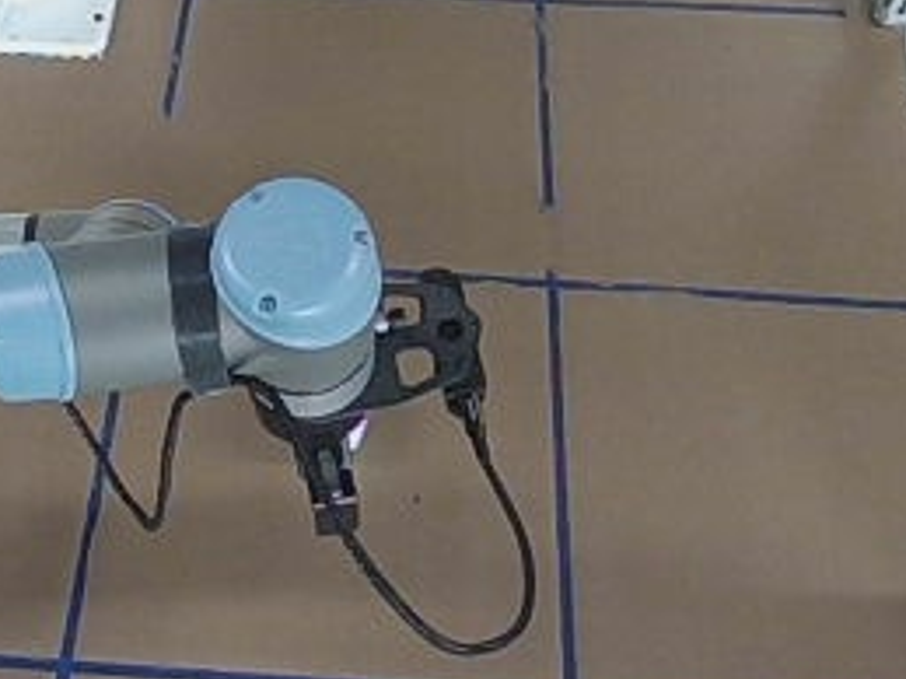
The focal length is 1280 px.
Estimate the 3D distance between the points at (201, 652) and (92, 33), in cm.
71.2
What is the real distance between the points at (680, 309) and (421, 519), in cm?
34.0
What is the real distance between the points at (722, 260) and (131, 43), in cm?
67.1
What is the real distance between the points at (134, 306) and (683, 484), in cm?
67.7
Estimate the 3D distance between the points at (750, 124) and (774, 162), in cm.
5.6
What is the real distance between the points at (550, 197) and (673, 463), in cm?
31.2
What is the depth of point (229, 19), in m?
1.449
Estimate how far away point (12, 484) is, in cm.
111.5
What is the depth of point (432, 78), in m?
1.396
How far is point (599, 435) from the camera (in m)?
1.145
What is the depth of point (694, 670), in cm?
102.1
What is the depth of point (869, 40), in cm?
142.4
